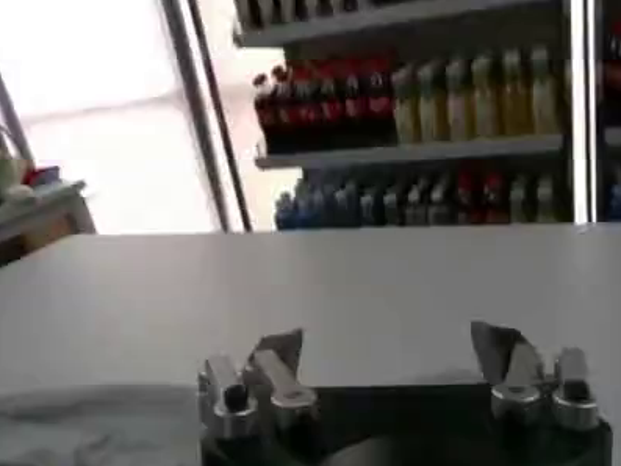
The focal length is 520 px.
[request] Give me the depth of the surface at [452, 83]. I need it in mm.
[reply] around 1304mm
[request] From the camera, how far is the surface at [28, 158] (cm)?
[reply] around 309.1cm
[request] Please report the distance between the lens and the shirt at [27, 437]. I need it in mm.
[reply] around 433mm
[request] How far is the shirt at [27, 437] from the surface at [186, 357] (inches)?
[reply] around 5.2in
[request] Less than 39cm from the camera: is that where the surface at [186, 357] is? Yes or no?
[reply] no
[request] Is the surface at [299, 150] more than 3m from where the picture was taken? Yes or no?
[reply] no
